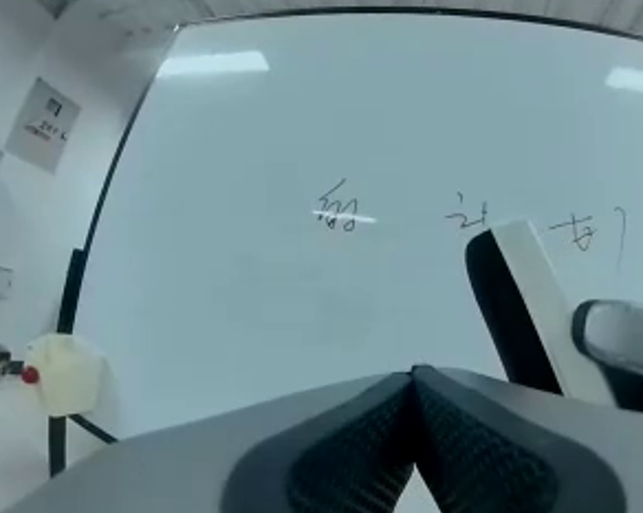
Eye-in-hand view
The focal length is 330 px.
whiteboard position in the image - (426, 225)
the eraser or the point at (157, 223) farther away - The point at (157, 223).
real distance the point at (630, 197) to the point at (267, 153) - 58 cm.
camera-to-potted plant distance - Not in this picture.
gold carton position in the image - Not in the image.
